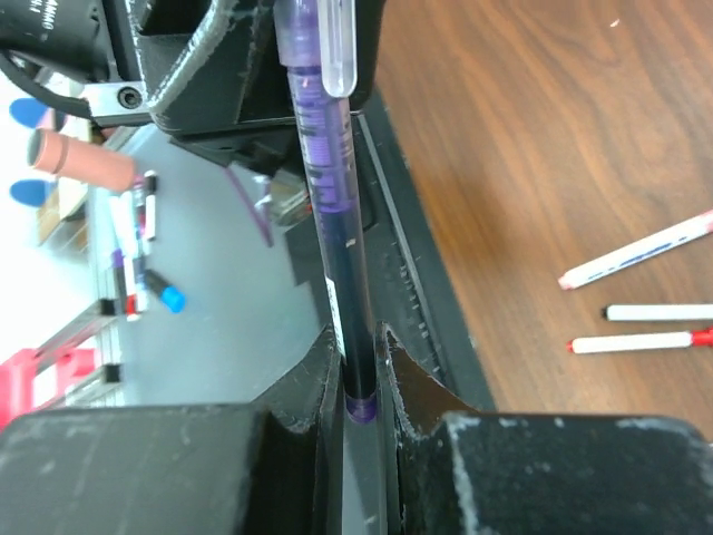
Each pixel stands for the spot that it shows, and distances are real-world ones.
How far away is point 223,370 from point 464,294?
313 mm

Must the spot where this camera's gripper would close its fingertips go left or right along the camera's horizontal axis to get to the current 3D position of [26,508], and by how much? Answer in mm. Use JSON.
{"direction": "left", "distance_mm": 22}

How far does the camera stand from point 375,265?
42.3 centimetres

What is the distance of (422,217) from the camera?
0.40 meters

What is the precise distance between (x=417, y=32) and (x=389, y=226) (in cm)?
20.0

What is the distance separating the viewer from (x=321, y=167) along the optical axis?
0.09 metres

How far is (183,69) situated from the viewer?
0.10 m

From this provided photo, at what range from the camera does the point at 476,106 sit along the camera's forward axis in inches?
15.24

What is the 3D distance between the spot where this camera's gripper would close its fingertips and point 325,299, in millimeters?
301

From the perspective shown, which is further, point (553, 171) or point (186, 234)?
point (186, 234)

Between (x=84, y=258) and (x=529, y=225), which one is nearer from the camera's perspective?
(x=529, y=225)

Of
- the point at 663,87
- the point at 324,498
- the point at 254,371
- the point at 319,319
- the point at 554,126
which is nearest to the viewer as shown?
the point at 324,498

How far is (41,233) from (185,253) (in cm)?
192.8

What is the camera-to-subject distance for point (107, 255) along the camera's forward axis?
0.73 metres

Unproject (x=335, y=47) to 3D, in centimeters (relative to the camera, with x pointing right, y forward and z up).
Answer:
(-0.5, 7.3, 3.8)

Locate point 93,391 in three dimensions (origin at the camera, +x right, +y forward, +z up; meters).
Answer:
(-0.400, 0.636, -0.172)

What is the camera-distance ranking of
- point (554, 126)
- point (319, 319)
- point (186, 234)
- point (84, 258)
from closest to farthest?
1. point (554, 126)
2. point (319, 319)
3. point (186, 234)
4. point (84, 258)

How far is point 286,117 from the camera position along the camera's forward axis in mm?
127

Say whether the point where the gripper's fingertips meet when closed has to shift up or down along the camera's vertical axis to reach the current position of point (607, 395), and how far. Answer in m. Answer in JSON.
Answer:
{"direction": "down", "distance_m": 0.065}

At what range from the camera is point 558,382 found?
317 millimetres

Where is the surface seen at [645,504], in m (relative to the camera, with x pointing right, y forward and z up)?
(0.019, 0.030, -0.016)

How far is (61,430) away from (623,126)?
372mm

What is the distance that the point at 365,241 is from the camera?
0.43m

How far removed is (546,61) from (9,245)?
2.39 m

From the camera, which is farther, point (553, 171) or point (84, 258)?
point (84, 258)

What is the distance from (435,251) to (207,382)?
0.33 meters

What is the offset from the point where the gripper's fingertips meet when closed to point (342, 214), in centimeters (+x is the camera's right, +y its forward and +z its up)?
(-0.3, -5.7, 3.1)
